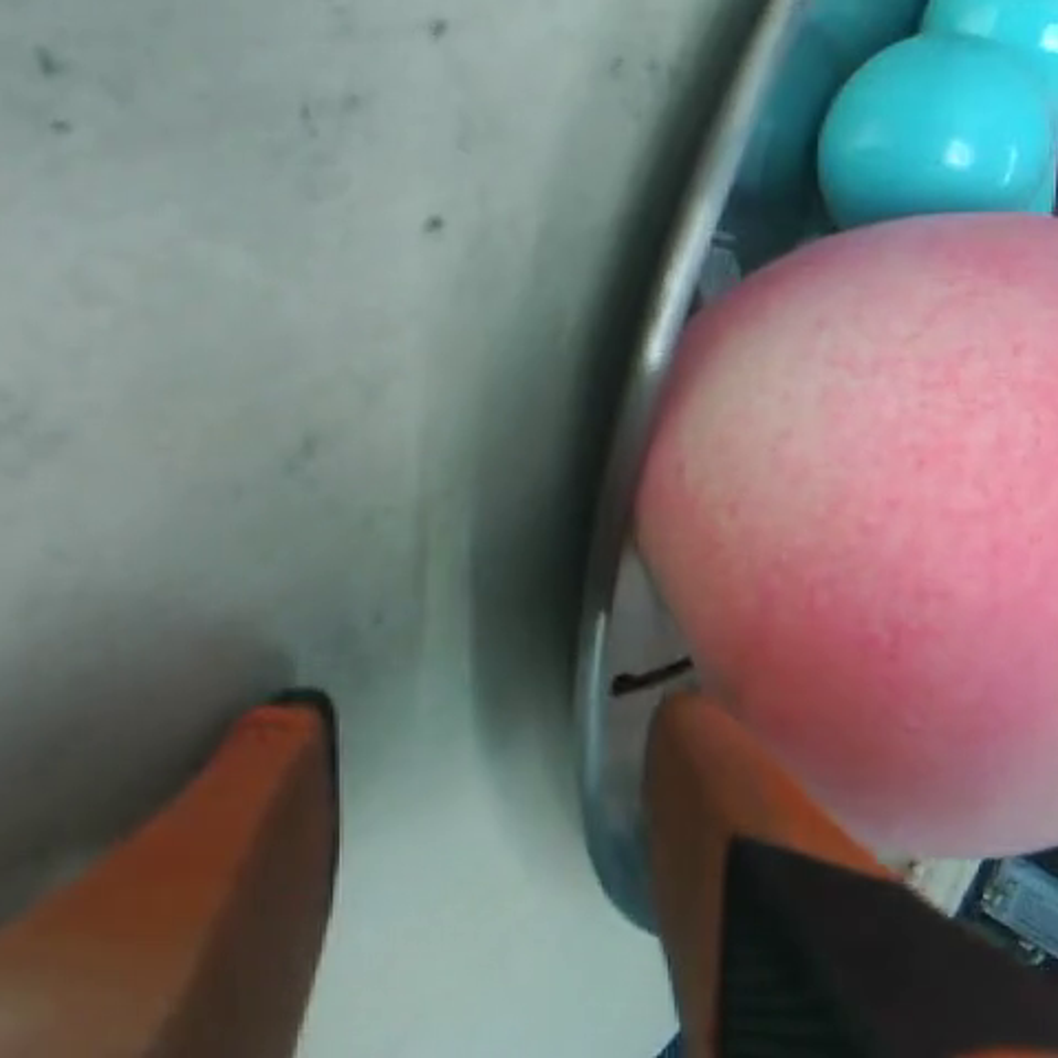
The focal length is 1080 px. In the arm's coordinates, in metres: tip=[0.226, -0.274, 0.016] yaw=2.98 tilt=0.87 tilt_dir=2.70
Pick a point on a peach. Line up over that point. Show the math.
Peach: at (909, 508)
Going straight down, the gripper lands at: (374, 683)
Gap right in the image ≈ 0.032 m
Gap up in the image ≈ 0.030 m
Image right, in the arm's axes = (cos(yaw), sin(yaw)) = (cos(2.98), sin(2.98)) = (-0.987, 0.161)
Image up, in the arm's axes = (-sin(yaw), cos(yaw)) = (-0.161, -0.987)
Move = gap right × image right + gap up × image up = 0.032 × (-0.987, 0.161) + 0.030 × (-0.161, -0.987) = (-0.036, -0.024) m
Goal = tip + move = (0.226, -0.274) + (-0.036, -0.024) = (0.190, -0.298) m
Distance to move = √((-0.036)² + (-0.024)²) = 0.043 m
Lined up before moving (within 0.02 m)? 0.043 ≥ 0.02, so no
